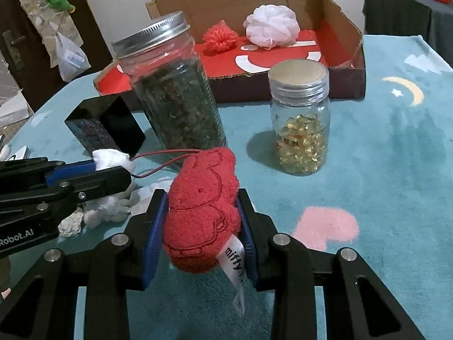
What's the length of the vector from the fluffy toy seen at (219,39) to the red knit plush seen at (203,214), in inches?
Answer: Around 13.4 in.
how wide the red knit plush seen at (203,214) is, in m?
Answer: Around 0.032 m, I'd say.
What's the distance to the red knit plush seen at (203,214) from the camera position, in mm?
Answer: The red knit plush seen at (203,214) sits about 93 mm away.
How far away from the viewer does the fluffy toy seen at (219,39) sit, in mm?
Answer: It's about 365 mm away.
